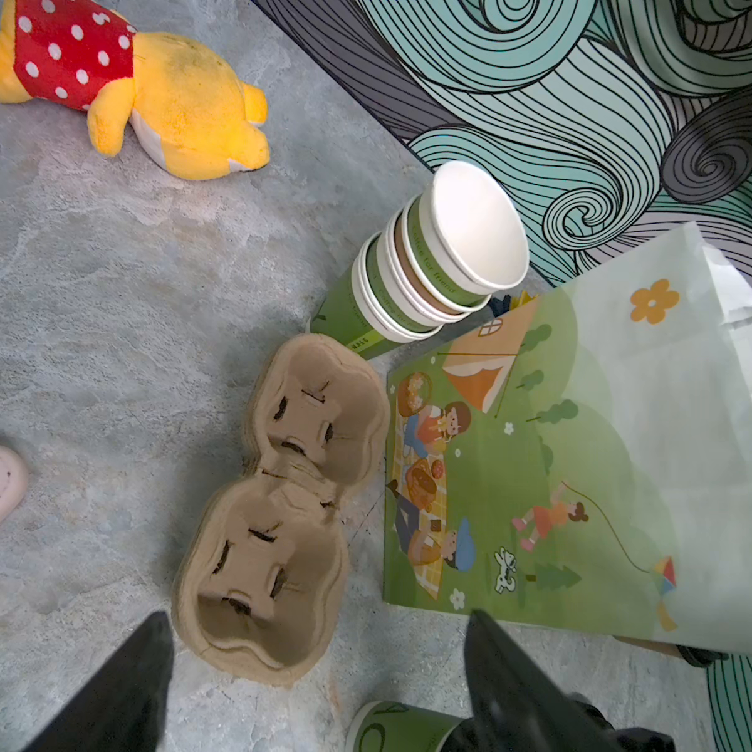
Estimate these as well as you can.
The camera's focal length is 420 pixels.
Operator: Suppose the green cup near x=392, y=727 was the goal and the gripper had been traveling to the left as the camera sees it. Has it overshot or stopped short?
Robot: Overshot
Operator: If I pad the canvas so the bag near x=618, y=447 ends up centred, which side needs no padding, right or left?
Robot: Left
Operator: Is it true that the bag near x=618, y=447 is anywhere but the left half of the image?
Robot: Yes
